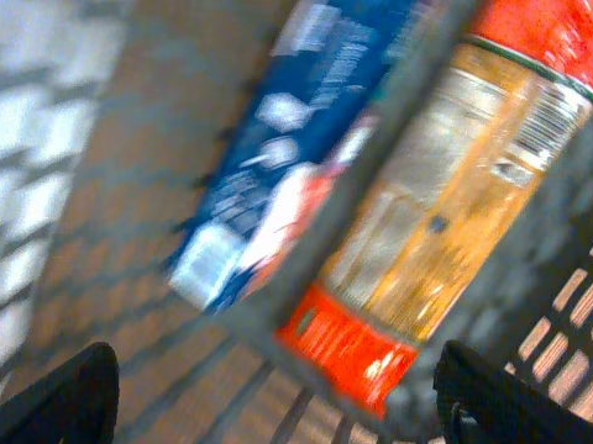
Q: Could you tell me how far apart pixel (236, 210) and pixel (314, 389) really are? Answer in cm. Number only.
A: 15.6
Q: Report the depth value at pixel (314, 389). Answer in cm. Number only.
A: 30.8
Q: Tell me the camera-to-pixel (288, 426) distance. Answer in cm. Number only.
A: 26.8
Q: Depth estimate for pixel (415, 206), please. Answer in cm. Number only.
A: 28.9
